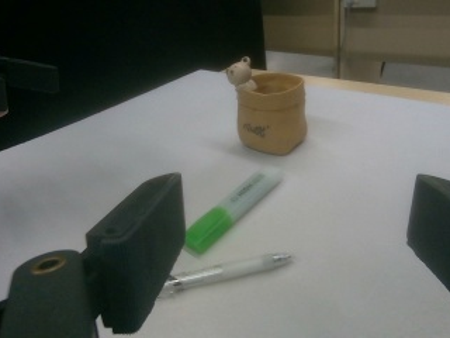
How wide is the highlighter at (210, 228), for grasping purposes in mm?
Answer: 22
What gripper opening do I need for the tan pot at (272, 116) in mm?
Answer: 77
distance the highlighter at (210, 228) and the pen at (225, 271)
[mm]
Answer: 43
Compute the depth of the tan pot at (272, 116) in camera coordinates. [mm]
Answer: 335
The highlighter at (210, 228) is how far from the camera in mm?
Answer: 256
